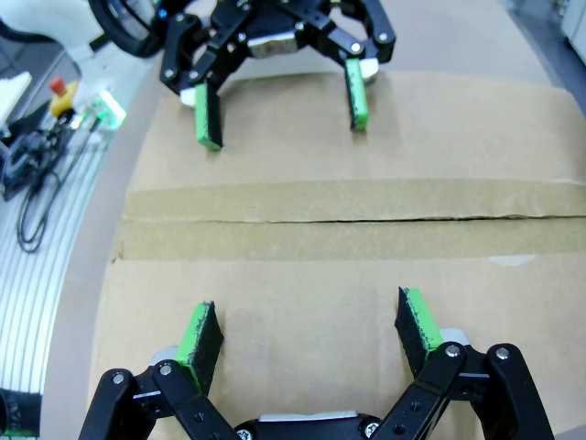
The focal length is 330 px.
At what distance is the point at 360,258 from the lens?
16.6 cm

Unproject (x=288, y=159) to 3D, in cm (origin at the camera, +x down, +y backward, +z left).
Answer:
(-4.0, -19.9, 0.3)

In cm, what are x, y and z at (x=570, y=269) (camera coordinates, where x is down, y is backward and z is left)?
(2.5, -14.3, -15.9)

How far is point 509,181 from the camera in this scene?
0.17 m

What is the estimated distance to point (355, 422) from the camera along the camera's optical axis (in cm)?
7.6

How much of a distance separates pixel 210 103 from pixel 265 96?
0.05 m

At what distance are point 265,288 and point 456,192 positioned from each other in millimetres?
119

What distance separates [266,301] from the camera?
0.16m

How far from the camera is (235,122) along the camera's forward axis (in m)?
0.22

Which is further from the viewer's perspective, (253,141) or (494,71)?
(494,71)

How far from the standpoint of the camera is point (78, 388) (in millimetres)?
250

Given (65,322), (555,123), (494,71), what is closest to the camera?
(555,123)

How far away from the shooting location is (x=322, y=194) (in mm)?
186

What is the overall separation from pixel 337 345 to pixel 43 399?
0.33 meters

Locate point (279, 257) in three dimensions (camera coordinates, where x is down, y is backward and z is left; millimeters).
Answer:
(16, -172, 7)

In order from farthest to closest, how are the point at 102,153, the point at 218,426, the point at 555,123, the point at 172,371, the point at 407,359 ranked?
the point at 102,153
the point at 555,123
the point at 407,359
the point at 172,371
the point at 218,426

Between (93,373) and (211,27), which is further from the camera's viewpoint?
(211,27)

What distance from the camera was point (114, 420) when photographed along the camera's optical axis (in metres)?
0.07

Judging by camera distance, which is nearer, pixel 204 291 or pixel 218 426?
pixel 218 426

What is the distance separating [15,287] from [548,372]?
2.404ft

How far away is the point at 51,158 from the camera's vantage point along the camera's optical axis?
57.3cm

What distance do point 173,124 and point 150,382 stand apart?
189 mm

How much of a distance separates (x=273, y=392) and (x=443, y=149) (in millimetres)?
168
